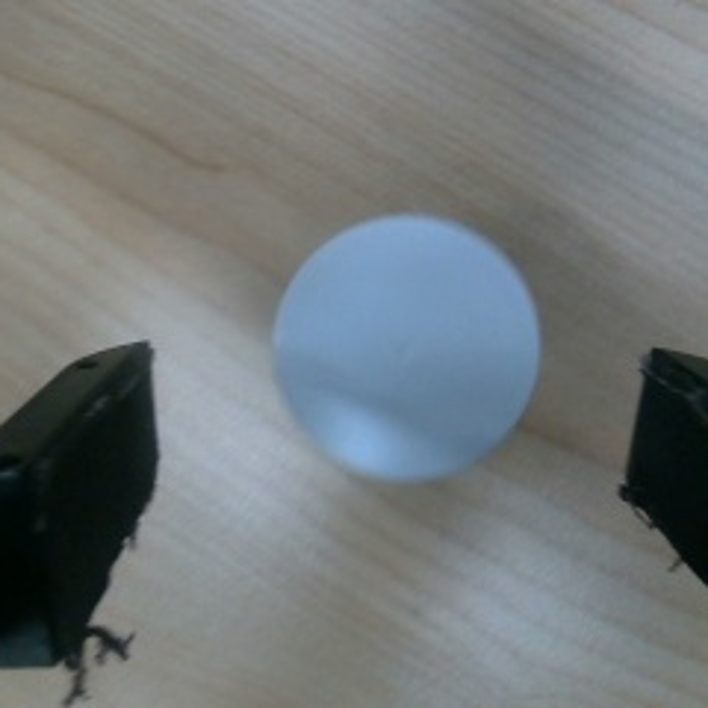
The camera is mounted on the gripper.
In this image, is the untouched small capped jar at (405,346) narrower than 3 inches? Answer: Yes.
